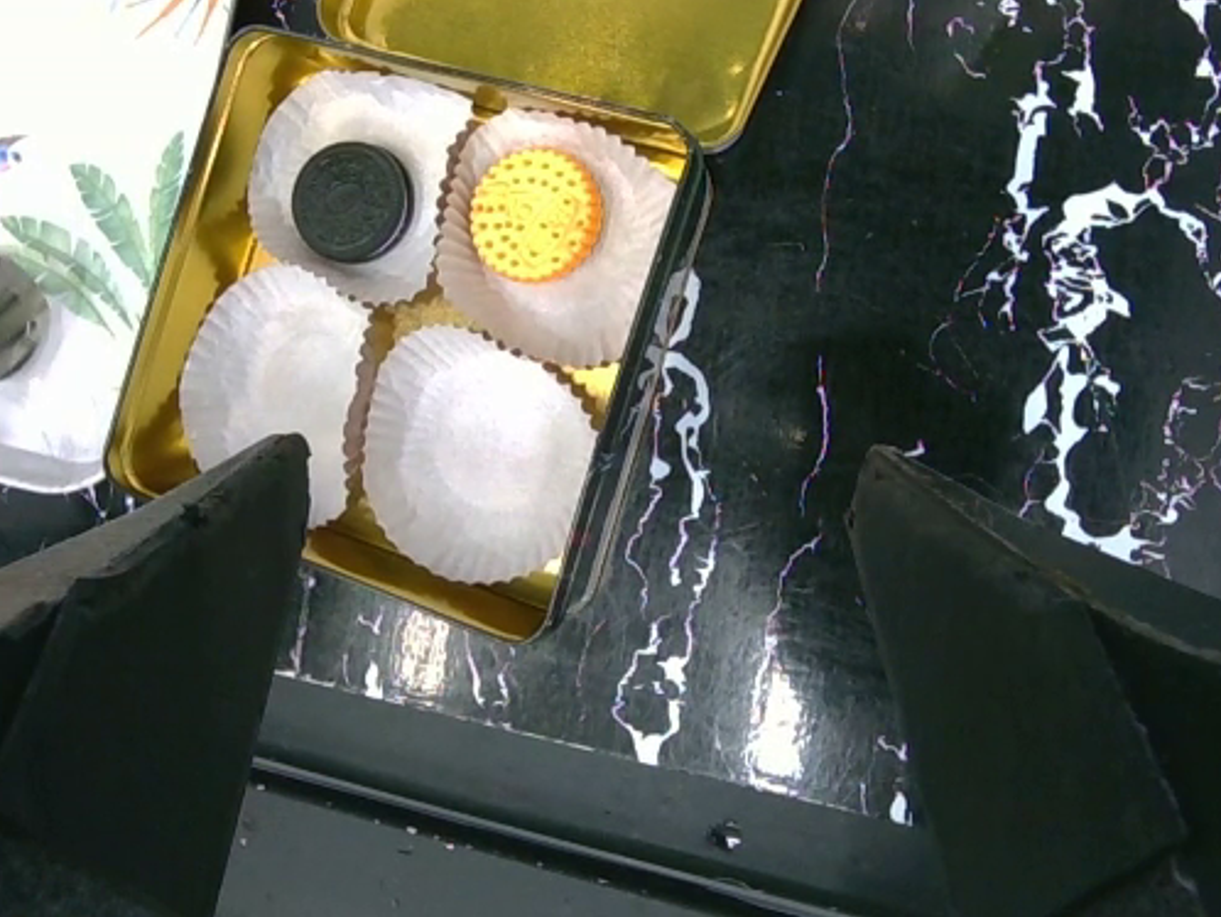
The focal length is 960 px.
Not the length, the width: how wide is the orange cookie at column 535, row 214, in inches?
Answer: 1.9 in
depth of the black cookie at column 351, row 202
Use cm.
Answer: 35.4 cm
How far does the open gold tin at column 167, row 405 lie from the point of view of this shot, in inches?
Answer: 13.9 in
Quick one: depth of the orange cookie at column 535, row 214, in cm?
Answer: 33.6 cm
